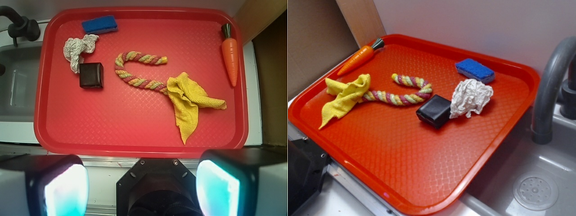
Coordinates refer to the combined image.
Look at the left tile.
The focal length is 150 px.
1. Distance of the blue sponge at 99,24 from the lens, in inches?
About 12.7 in
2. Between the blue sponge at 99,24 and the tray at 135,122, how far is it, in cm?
About 22.9 cm
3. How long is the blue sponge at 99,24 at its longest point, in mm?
About 76 mm
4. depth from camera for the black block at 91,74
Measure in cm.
About 29.8 cm
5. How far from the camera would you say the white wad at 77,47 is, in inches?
About 11.8 in
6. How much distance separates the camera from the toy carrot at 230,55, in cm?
About 30.0 cm
